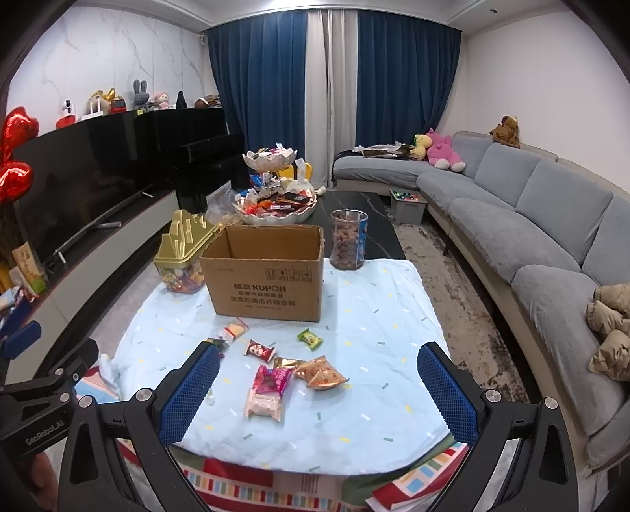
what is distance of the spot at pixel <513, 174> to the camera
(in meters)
approx. 1.29 m
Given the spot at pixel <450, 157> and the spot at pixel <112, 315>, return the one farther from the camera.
the spot at pixel <450, 157>
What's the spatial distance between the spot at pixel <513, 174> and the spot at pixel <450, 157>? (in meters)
approx. 0.80 m
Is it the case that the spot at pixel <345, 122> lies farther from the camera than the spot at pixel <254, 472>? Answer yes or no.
yes
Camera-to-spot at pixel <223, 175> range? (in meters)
approx. 2.06 m
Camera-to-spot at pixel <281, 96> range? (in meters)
approx. 2.17 m
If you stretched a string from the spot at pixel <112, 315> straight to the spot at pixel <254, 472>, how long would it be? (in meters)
approx. 1.36 m
